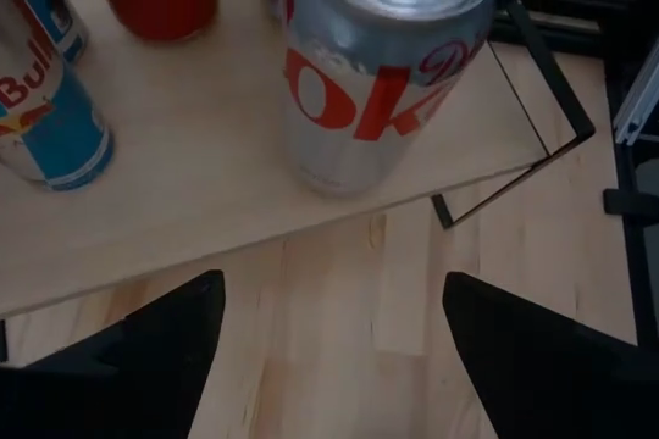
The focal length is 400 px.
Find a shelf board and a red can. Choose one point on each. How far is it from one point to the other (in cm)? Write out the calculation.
Shelf board: pixel (197, 194), depth ≈ 21.7 cm
Red can: pixel (165, 20), depth ≈ 21.5 cm
Difference across the image ≈ 9.7 cm
Depth difference = 21.7 - 21.5 = 0.2 cm
Total distance = √(difference across the image² + depth difference²) = √(9.7² + 0.2²) = 9.7 cm
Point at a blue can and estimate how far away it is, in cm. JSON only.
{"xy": [61, 26], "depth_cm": 21.6}
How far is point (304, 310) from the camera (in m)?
0.346
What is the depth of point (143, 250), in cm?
20.6
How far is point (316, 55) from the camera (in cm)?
12.4
